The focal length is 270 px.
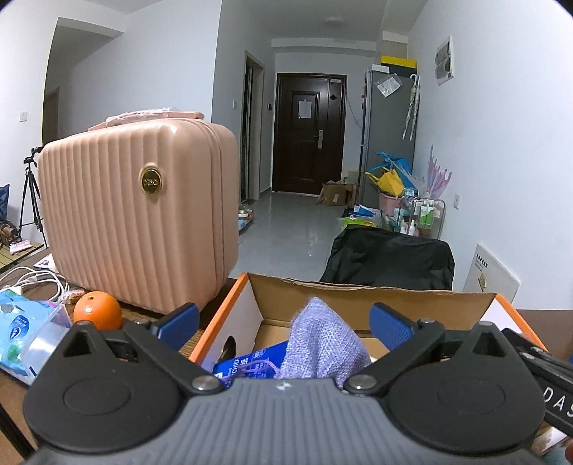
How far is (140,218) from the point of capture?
0.254 m

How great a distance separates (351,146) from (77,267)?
4448mm

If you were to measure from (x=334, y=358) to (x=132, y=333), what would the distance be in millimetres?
107

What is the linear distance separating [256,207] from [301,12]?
110.01 inches

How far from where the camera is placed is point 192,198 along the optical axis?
0.823 ft

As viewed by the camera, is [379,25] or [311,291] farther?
[379,25]

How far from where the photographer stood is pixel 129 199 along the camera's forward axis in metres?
0.248

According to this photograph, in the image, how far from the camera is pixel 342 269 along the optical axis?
101.3 cm

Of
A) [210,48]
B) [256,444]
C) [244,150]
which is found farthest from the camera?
[244,150]

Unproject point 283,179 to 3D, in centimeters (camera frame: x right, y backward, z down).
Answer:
(-2.9, -463.5, -105.3)

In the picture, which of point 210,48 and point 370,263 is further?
point 210,48

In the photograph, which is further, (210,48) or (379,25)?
(379,25)

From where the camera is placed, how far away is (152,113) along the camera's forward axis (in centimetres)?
29.5

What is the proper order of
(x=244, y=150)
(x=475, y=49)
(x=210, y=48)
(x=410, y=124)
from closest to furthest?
(x=475, y=49), (x=210, y=48), (x=410, y=124), (x=244, y=150)

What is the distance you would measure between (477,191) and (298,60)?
3888 millimetres

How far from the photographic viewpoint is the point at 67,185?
25.8 centimetres

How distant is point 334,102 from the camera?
13.050 feet

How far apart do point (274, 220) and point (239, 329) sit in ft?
9.790

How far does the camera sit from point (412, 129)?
2382 mm

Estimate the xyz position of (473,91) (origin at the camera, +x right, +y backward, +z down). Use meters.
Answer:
(1.094, -1.088, -0.860)

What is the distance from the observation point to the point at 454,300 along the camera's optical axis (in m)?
0.275

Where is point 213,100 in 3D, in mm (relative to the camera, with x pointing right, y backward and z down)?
(-689, -2264, -1335)

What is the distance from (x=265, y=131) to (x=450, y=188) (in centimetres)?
311.6
